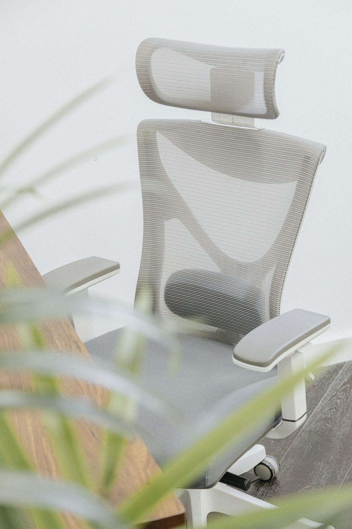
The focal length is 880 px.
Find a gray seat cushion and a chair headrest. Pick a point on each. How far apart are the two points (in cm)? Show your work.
Gray seat cushion: at (193, 395), depth ≈ 199.1 cm
Chair headrest: at (209, 77), depth ≈ 211.9 cm
Difference across the image ≈ 74.5 cm
Depth difference = 211.9 − 199.1 = 12.8 cm
Total distance = √(difference across the image² + depth difference²) = √(74.5² + 12.8²) = 75.6 cm
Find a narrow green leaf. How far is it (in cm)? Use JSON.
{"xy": [210, 446], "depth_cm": 99.2}
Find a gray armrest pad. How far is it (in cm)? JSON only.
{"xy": [278, 337], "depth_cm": 186.2}
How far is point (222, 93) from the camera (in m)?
2.11
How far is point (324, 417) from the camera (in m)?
2.76
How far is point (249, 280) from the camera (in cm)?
214.4
